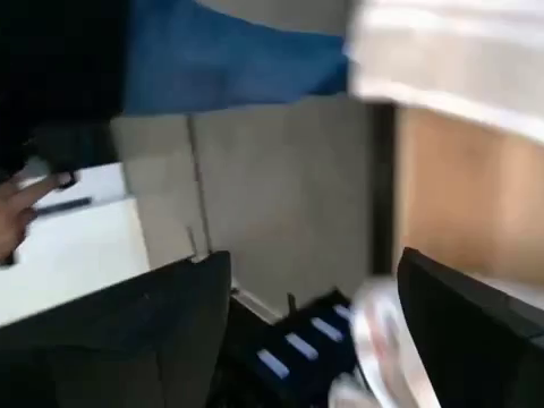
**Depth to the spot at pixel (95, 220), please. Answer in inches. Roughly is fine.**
125 in

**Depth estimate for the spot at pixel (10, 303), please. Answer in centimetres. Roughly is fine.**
292 cm

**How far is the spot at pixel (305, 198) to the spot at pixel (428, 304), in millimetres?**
1355 mm

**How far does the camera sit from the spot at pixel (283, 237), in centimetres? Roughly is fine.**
163 cm

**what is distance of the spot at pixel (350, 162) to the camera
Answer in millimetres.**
1205 mm

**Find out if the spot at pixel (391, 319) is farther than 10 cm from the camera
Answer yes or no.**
yes

